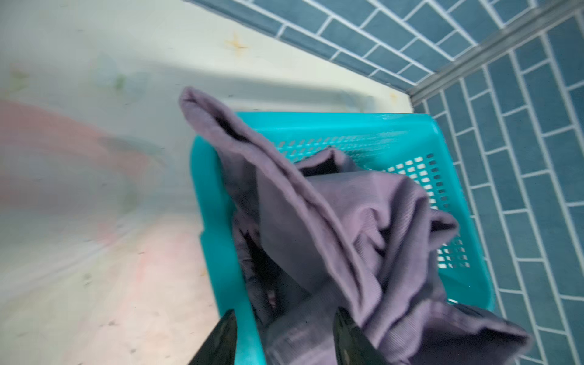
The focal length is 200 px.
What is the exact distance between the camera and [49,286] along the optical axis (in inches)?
5.64

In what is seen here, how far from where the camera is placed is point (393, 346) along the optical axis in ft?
0.49

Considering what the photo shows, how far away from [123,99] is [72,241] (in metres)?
0.12

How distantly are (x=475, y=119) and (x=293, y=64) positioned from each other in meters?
0.46

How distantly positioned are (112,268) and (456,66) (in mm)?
715

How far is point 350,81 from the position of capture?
1.329 ft

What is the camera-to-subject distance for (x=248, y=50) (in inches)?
10.97

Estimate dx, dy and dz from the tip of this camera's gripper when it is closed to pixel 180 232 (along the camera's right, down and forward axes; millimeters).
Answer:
(-97, -21, 99)

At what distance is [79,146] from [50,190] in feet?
0.12

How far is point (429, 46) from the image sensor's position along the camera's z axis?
0.41m

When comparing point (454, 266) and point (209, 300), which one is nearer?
point (209, 300)

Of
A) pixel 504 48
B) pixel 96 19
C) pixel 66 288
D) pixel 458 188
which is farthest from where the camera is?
pixel 504 48

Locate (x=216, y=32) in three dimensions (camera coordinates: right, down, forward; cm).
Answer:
(-8.6, -19.5, 25.7)

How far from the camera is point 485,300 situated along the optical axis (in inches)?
10.30

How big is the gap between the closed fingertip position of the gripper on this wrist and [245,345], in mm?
39

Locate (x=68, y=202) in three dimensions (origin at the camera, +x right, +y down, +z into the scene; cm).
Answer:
(-16.5, 0.2, 15.6)

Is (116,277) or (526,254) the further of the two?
(526,254)

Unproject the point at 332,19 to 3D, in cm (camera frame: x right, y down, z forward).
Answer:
(7.5, -26.2, 32.0)

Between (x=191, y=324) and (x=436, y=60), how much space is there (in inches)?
25.29

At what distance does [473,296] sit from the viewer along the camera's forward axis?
27.3 cm

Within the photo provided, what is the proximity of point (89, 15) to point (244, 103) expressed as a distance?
15.2 cm

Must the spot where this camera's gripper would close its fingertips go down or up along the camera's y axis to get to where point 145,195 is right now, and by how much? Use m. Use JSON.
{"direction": "up", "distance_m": 0.054}

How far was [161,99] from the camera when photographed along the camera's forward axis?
20.6cm

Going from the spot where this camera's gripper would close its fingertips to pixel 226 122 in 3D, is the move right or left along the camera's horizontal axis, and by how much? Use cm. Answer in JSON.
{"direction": "left", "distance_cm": 3.1}

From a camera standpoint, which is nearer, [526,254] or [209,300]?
[209,300]

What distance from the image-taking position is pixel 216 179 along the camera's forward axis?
0.13 m

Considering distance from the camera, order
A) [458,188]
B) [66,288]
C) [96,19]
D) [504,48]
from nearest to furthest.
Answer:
[66,288], [96,19], [458,188], [504,48]
